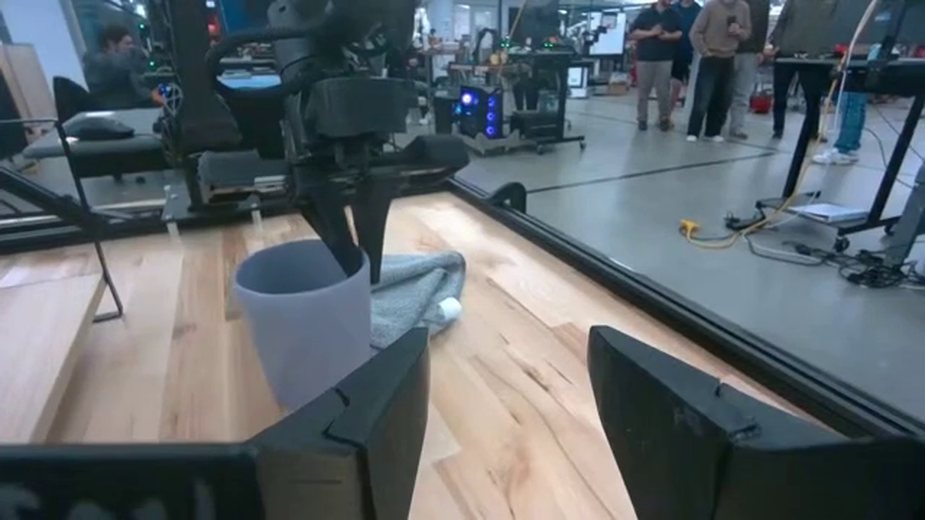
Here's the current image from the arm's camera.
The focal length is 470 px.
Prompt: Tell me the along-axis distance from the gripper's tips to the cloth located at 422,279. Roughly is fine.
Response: Roughly 345 mm ahead of the tips.

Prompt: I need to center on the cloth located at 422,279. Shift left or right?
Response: Pretty sure it's left.

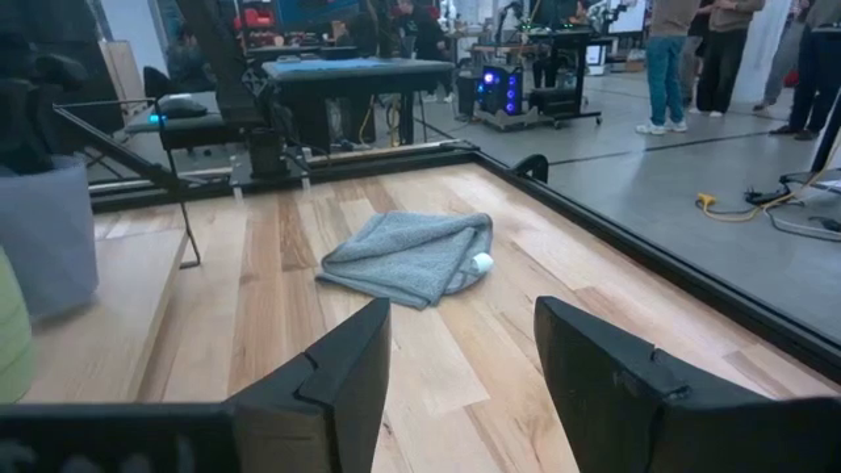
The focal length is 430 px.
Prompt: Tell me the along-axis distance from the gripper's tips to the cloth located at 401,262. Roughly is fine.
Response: Roughly 315 mm ahead of the tips.

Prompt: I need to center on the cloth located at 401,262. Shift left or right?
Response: Pretty sure it's left.

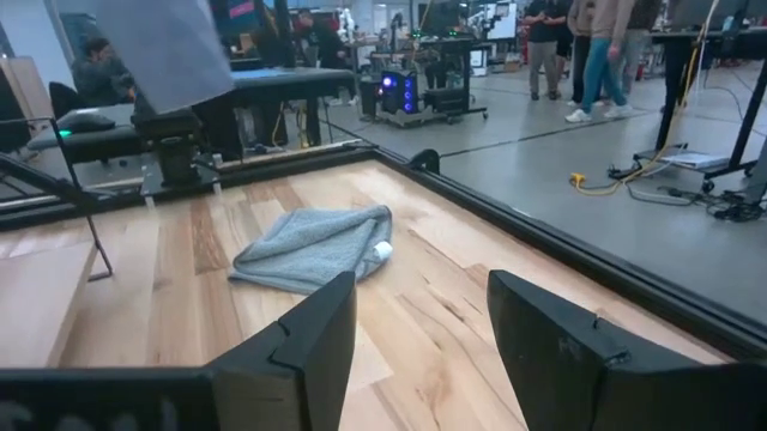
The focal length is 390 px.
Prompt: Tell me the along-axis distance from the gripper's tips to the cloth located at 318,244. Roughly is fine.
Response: Roughly 326 mm ahead of the tips.

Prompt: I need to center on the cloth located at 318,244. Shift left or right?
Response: Pretty sure it's left.

